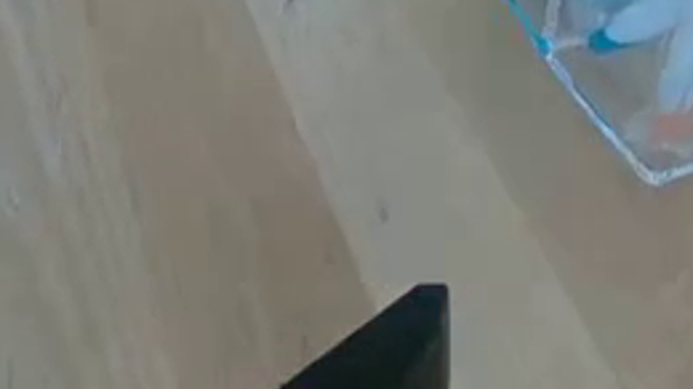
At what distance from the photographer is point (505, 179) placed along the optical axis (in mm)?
234

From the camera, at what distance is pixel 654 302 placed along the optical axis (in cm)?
20.8

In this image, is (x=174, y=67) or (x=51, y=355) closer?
(x=51, y=355)

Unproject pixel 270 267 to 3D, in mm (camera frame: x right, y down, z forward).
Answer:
(-18, 18, 223)

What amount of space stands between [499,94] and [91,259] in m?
0.12

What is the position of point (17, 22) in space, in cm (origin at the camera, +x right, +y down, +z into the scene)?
(-9.9, -5.3, 28.1)

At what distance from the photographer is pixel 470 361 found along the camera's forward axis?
7.99 inches

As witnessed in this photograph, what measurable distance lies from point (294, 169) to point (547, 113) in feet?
0.25

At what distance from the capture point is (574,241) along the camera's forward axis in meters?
0.22

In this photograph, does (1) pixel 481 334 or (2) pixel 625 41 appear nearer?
(1) pixel 481 334

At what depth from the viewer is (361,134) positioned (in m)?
0.25

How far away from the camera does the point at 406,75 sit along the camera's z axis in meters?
0.26

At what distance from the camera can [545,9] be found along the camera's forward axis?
26.7cm

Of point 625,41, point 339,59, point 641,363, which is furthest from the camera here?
point 339,59

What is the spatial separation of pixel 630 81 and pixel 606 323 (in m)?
0.08

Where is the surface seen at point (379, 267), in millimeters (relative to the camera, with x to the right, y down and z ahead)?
(9, 18, 220)

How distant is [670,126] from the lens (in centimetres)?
24.1

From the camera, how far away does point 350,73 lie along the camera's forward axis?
0.26 metres

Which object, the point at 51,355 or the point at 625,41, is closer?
the point at 51,355

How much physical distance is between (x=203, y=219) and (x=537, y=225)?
0.09 meters

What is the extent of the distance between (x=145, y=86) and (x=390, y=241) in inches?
3.54

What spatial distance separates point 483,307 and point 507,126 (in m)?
0.06

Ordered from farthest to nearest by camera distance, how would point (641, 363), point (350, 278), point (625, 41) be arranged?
1. point (625, 41)
2. point (350, 278)
3. point (641, 363)
